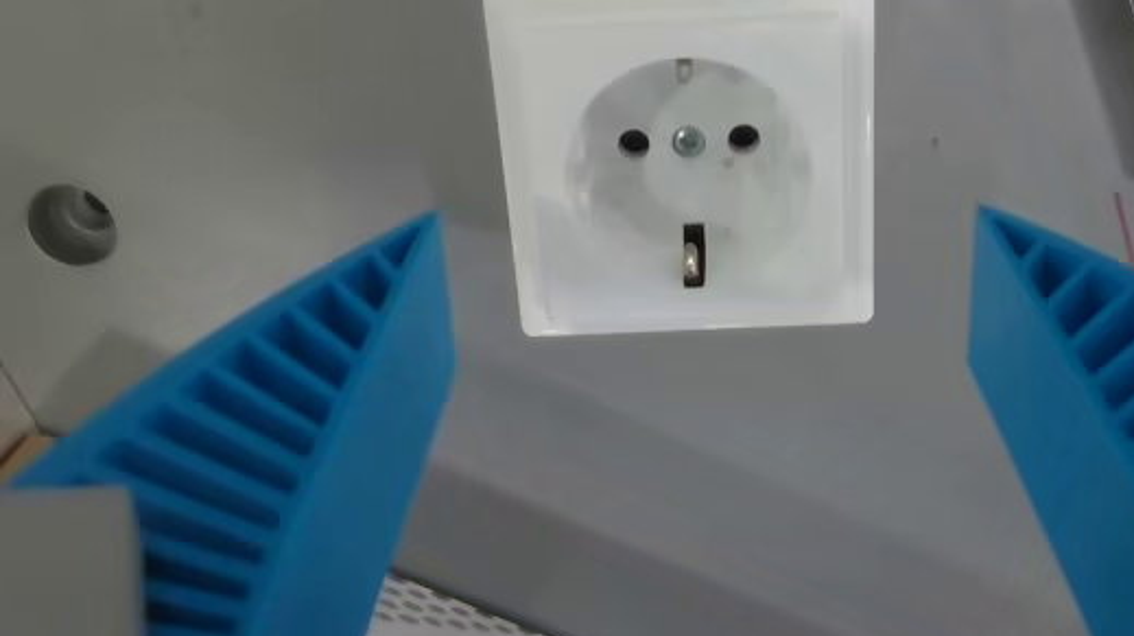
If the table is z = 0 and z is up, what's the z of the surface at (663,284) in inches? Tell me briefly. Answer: Its height is 1.9 in.
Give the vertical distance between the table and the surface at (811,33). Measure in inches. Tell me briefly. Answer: Its height is 1.8 in.
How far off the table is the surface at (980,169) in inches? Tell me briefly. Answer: Its height is 0.0 in.
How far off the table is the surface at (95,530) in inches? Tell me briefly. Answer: Its height is 6.9 in.
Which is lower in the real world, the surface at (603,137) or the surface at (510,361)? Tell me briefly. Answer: It's the surface at (510,361).
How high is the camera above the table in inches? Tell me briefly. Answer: It's 9.7 in up.
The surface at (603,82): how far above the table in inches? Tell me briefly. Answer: Its height is 1.9 in.
